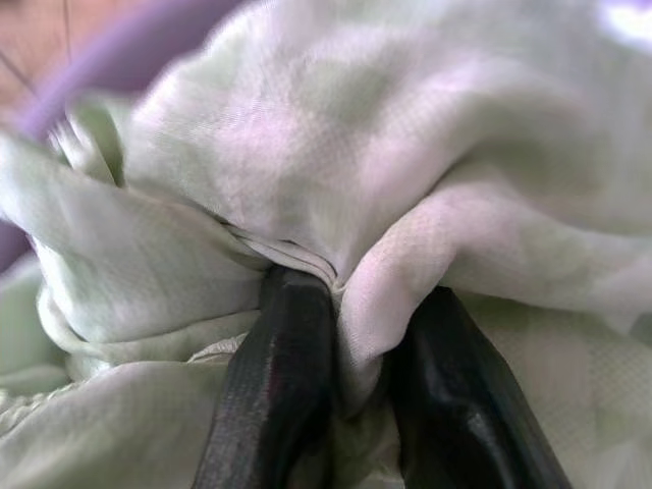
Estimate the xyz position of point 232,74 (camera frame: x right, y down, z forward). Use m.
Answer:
(-0.017, -0.030, 0.075)

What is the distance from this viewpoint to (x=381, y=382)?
69 millimetres

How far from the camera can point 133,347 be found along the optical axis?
0.282 ft

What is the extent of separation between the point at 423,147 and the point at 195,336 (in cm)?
6.1

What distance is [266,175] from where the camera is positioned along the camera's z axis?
0.072 m

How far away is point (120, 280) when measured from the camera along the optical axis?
3.27 inches

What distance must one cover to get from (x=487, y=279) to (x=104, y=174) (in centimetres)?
7.4

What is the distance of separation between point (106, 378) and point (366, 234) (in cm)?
5.3

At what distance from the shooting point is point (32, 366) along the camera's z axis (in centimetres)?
9.8

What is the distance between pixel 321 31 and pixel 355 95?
0.043ft

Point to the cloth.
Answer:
[357,294]

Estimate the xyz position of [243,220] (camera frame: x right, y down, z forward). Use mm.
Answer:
(-16, -4, 80)

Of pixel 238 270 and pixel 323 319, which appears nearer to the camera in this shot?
pixel 323 319

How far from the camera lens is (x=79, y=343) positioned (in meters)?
0.089

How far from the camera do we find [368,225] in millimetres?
69

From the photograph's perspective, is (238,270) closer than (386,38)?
No

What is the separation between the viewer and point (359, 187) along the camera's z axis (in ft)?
0.220
